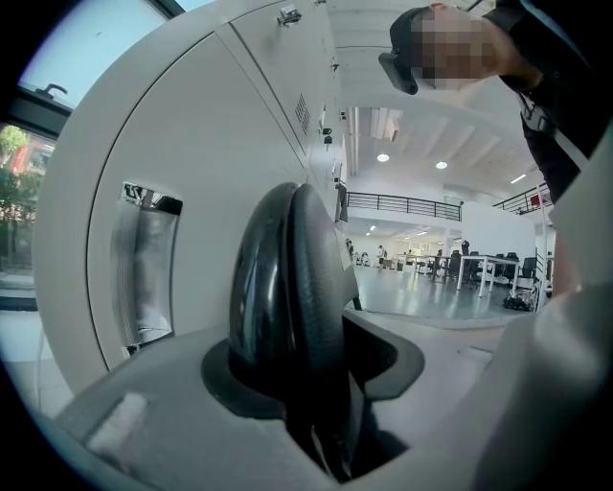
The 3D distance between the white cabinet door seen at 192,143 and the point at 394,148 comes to 769.6 cm.
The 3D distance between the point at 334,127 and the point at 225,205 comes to 68.6 cm.
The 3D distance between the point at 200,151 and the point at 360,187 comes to 752.1 cm.
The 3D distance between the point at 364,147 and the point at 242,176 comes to 710.4 cm.
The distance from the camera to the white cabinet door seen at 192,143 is 7.2 cm.
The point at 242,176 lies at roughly 12.8 cm from the camera.
